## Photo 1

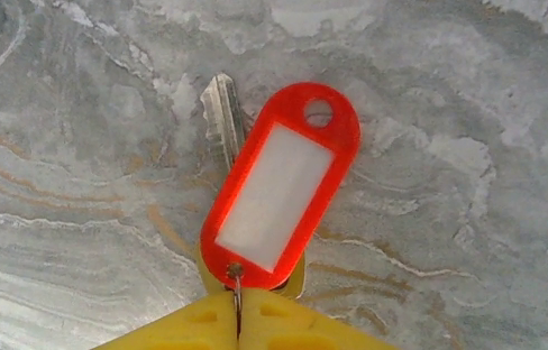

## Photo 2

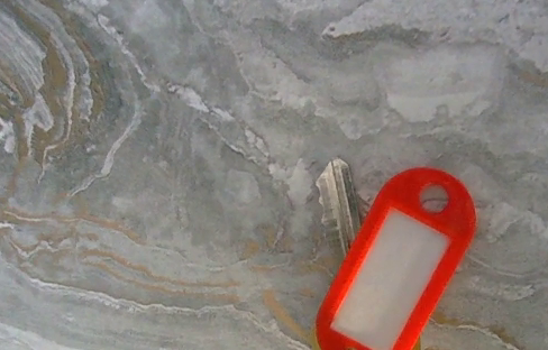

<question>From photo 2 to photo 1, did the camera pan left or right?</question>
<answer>Right.</answer>
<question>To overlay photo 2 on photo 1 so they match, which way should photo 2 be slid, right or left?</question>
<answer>Left.</answer>
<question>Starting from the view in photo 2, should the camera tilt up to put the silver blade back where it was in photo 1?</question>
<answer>No.</answer>
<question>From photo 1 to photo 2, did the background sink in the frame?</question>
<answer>Yes.</answer>
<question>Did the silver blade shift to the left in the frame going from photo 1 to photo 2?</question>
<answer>No.</answer>
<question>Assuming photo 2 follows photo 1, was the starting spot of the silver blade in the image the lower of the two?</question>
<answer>No.</answer>
